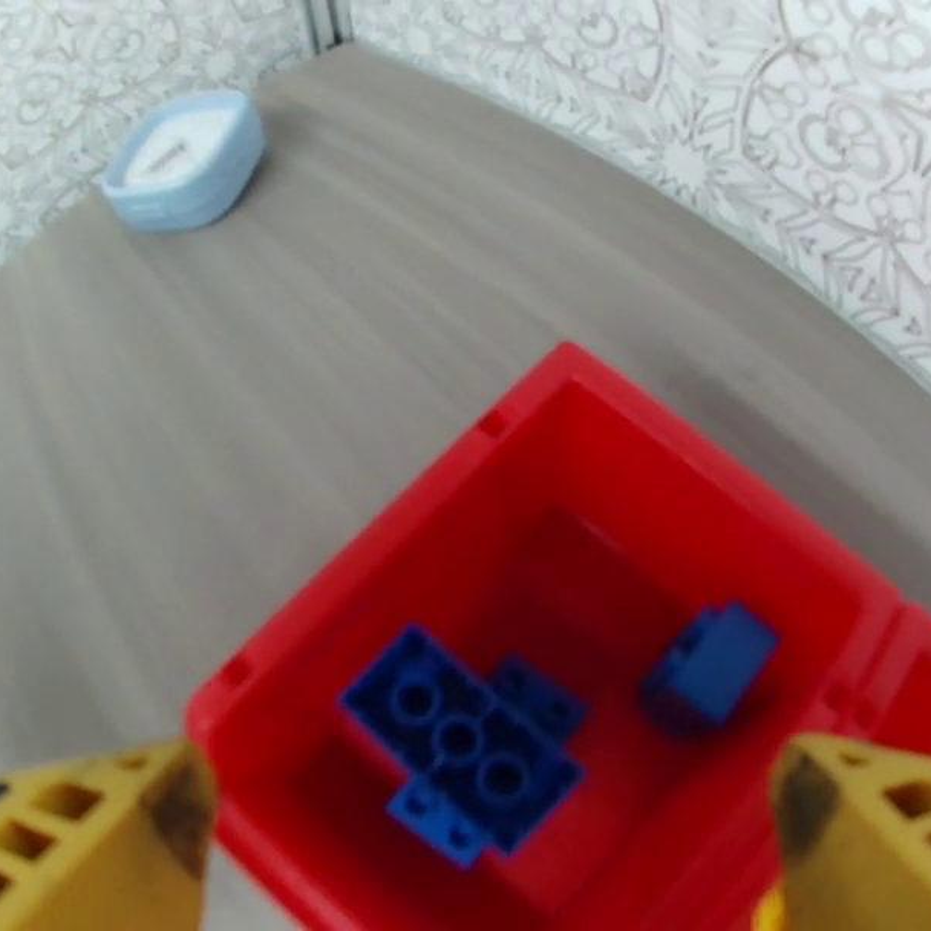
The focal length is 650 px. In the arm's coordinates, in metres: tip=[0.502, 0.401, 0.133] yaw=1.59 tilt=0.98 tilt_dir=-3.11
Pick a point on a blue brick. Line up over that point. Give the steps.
Blue brick: pixel (529, 689)
Spot straight below the gripper: (518, 789)
Gap right in the picture ≈ 0.004 m
Gap up in the picture ≈ 0.032 m
Picture right, in the arm's axes = (cos(yaw), sin(yaw)) = (cos(1.59), sin(1.59)) = (-0.019, 1.000)
Picture up, in the arm's axes = (-sin(yaw), cos(yaw)) = (-1.000, -0.019)
Move = gap right × picture right + gap up × picture up = 0.004 × (-0.019, 1.000) + 0.032 × (-1.000, -0.019) = (-0.032, 0.003) m
Target = tip + move = (0.502, 0.401) + (-0.032, 0.003) = (0.470, 0.404) m
Distance to move = √((-0.032)² + 0.003²) = 0.032 m
Lined up before the move (within 0.02 m)? 0.032 ≥ 0.02, so no
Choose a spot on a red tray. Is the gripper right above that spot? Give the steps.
Red tray: pixel (579, 521)
Spot straight below the gripper: (518, 789)
Gap right in the picture ≈ 0.024 m
Gap up in the picture ≈ 0.096 m
Picture right, in the arm's axes = (cos(yaw), sin(yaw)) = (cos(1.59), sin(1.59)) = (-0.019, 1.000)
Picture up, in the arm's axes = (-sin(yaw), cos(yaw)) = (-1.000, -0.019)
Move = gap right × picture right + gap up × picture up = 0.024 × (-0.019, 1.000) + 0.096 × (-1.000, -0.019) = (-0.096, 0.022) m
Target = tip + move = (0.502, 0.401) + (-0.096, 0.022) = (0.406, 0.423) m
Distance to move = √((-0.096)² + 0.022²) = 0.098 m
Lined up (within 0.02 m)? 0.098 ≥ 0.02, so no
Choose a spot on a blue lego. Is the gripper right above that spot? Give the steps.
Blue lego: pixel (715, 657)
Spot straight below the gripper: (518, 789)
Gap right in the picture ≈ 0.056 m
Gap up in the picture ≈ 0.034 m
Picture right, in the arm's axes = (cos(yaw), sin(yaw)) = (cos(1.59), sin(1.59)) = (-0.019, 1.000)
Picture up, in the arm's axes = (-sin(yaw), cos(yaw)) = (-1.000, -0.019)
Move = gap right × picture right + gap up × picture up = 0.056 × (-0.019, 1.000) + 0.034 × (-1.000, -0.019) = (-0.035, 0.055) m
Target = tip + move = (0.502, 0.401) + (-0.035, 0.055) = (0.467, 0.456) m
Distance to move = √((-0.035)² + 0.055²) = 0.065 m
Lined up (within 0.02 m)? 0.065 ≥ 0.02, so no
